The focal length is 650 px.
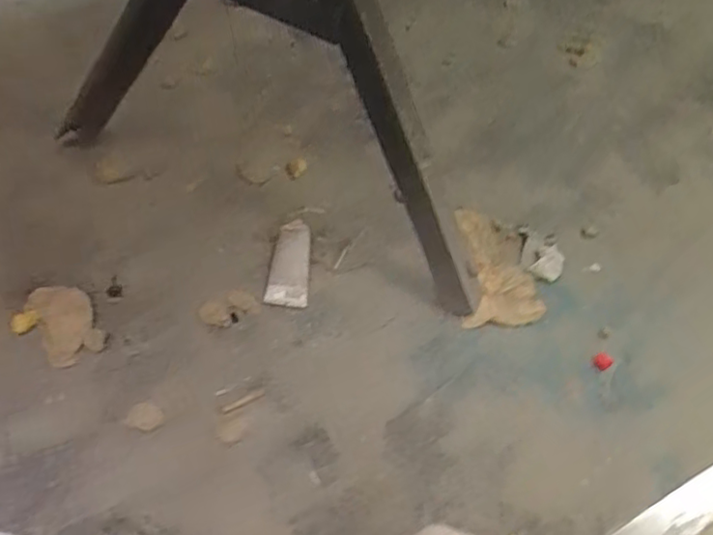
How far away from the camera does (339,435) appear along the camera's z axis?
0.712 metres

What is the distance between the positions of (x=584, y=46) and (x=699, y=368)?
2.386 feet

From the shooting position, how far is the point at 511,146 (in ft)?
3.542

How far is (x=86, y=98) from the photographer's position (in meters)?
0.918

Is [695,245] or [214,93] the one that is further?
[214,93]

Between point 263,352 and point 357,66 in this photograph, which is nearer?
point 357,66

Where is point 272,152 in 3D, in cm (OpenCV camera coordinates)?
(-12.5, -17.2, 97.6)

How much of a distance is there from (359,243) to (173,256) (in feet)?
0.807

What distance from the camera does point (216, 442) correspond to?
692 mm

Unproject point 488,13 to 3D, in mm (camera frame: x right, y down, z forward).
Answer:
(271, -522, 1341)

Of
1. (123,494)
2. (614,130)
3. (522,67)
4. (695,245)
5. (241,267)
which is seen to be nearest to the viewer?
(123,494)

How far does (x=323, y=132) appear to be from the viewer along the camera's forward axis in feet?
3.410

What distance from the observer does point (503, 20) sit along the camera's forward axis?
132.4cm

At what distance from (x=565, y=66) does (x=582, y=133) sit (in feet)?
0.673

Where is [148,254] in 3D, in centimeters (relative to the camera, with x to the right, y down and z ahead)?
(-27.1, -1.7, 85.2)

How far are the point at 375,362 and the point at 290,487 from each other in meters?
0.175

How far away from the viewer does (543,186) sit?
39.92 inches

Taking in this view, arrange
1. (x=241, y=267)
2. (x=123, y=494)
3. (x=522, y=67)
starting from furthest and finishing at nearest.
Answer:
(x=522, y=67) > (x=241, y=267) > (x=123, y=494)

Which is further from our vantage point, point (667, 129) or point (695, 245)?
point (667, 129)

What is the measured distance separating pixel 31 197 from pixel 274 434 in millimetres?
489

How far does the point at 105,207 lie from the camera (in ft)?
2.885

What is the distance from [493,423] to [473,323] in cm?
13.9

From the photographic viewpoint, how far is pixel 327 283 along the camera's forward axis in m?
0.835
